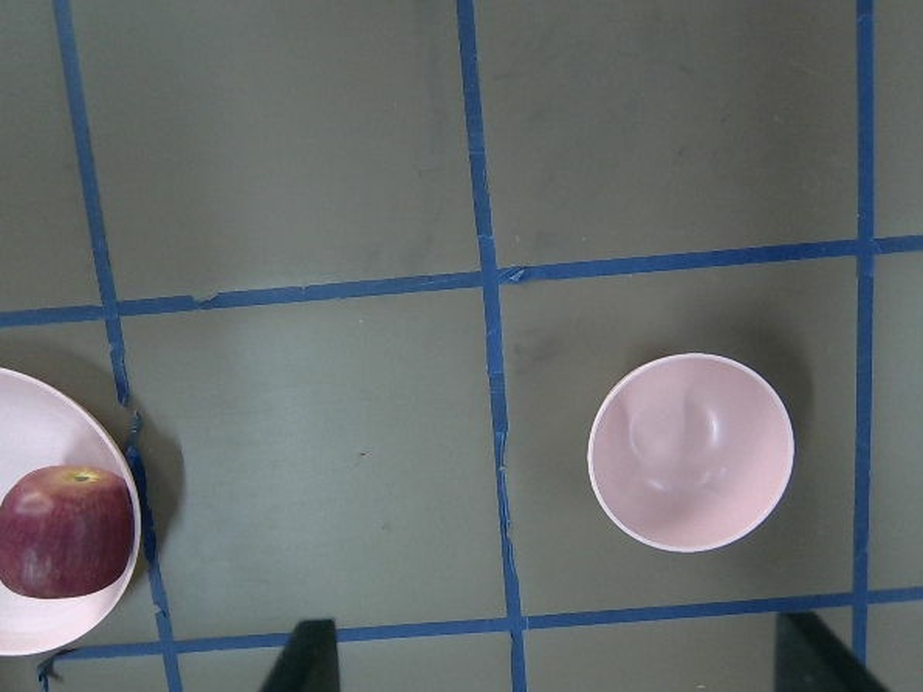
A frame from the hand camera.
> Which way should I jog the tool to line it up with the bowl at column 689, row 440, left or right?
right
> Report the depth value at the apple.
approx. 0.410 metres
> Where does the apple sit laterally compared with the fingertips?
left 0.261 metres
> fingertips to the bowl at column 689, row 440, forward component along the gripper's pointing direction only?
approx. 0.307 metres
